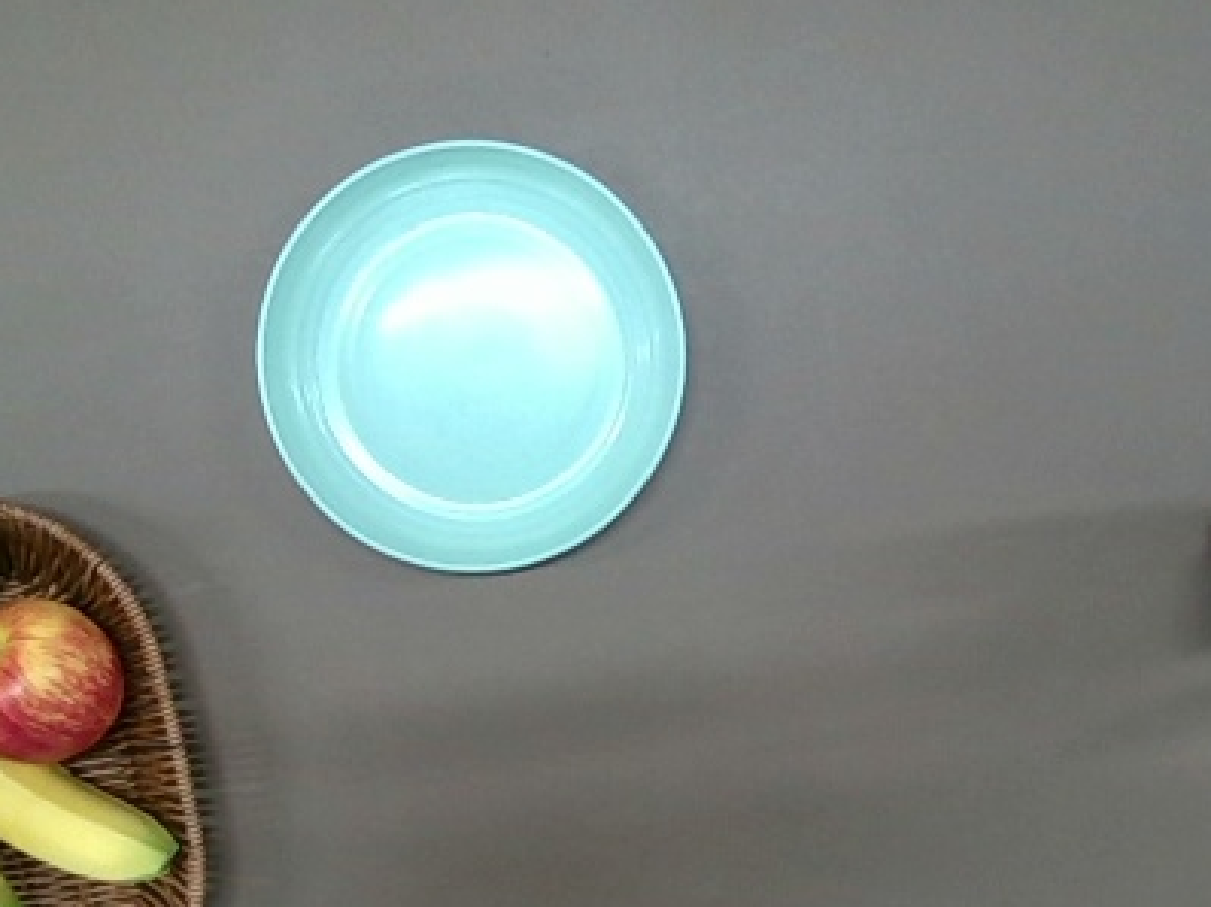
I'm about to grab the plate at column 471, row 326. How wide is it? Reply in plain English.

Around 19.7 centimeters across.

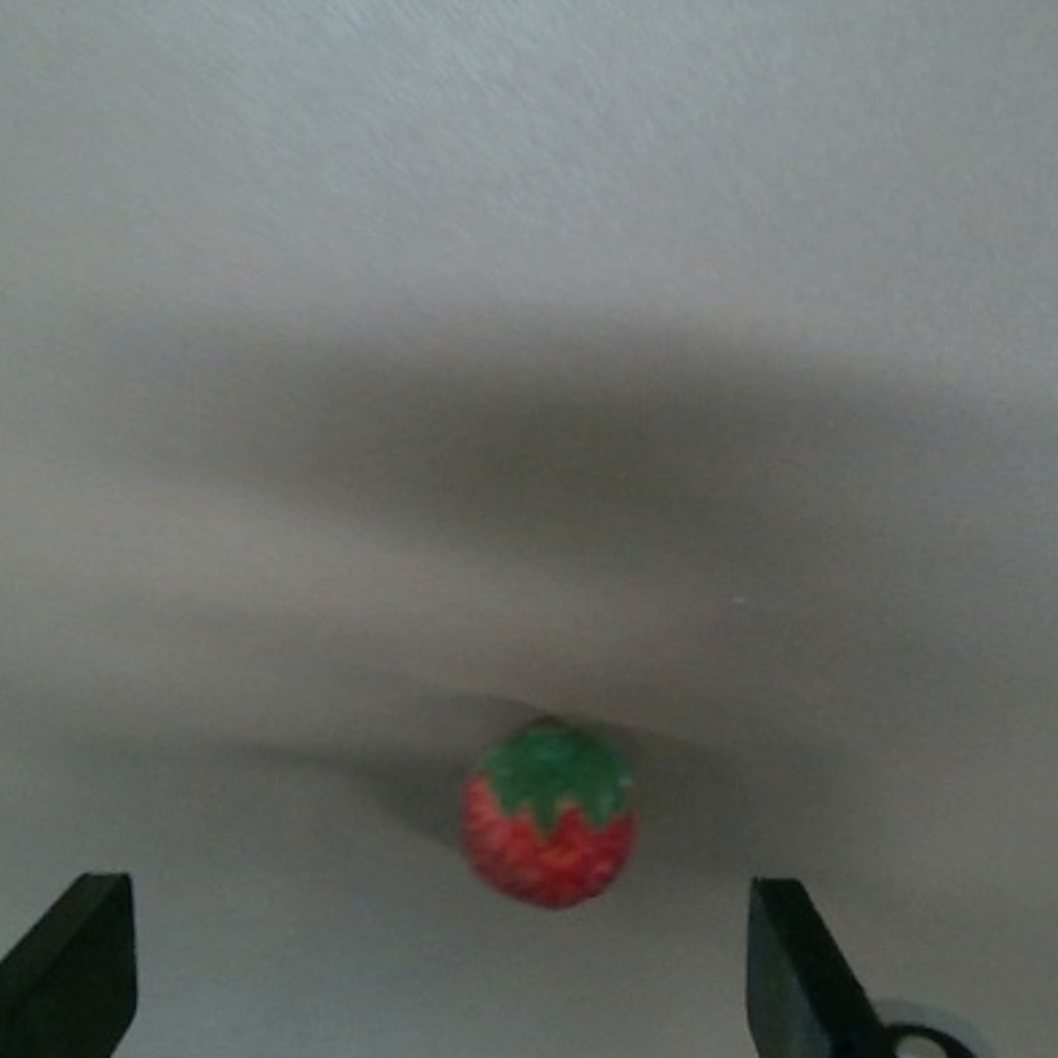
I'm about to grab the red strawberry. How wide is it? Reply in plain English.

Around 3.0 centimeters across.

